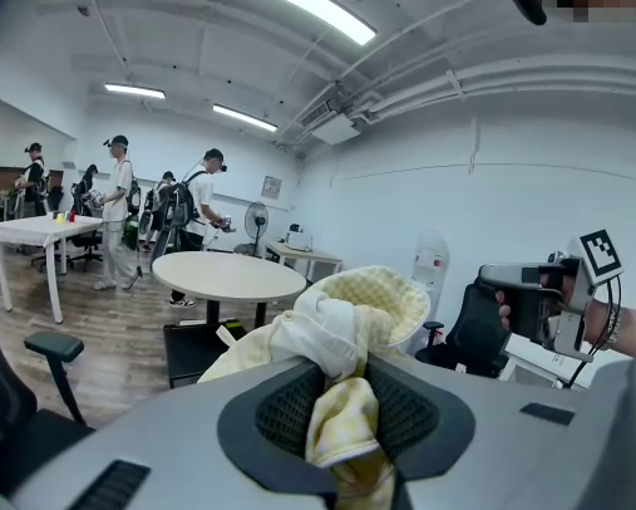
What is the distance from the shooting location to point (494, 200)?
1.438 meters

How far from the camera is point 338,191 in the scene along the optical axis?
413.5 centimetres

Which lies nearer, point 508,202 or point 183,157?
point 508,202

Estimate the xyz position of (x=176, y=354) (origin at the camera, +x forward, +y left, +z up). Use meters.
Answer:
(0.786, 0.724, -0.492)

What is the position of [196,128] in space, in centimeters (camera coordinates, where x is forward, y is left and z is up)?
(447.9, 359.4, 359.8)

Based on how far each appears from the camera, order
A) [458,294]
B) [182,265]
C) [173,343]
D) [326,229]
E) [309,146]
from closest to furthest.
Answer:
[173,343] → [182,265] → [458,294] → [326,229] → [309,146]

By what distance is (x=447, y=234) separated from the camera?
189.5 centimetres

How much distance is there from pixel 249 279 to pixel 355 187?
9.968ft

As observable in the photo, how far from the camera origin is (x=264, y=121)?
3860 mm

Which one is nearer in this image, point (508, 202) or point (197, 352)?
point (197, 352)

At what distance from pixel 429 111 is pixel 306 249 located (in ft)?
10.423

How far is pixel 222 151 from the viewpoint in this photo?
5061mm

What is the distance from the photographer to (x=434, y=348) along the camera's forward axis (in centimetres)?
137.2

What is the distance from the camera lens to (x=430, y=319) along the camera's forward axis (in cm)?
184.0

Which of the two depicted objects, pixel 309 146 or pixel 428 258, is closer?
pixel 428 258

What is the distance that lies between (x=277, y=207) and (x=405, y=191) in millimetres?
4728

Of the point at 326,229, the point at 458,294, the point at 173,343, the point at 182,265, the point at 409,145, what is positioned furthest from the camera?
the point at 326,229

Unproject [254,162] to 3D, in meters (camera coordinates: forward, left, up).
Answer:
(5.634, 2.078, 2.918)

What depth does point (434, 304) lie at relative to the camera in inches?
72.19

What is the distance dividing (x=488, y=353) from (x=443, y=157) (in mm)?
2366

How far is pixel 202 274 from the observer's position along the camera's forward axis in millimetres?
1144

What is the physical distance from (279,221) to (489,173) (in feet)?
19.575

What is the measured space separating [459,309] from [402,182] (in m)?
1.987
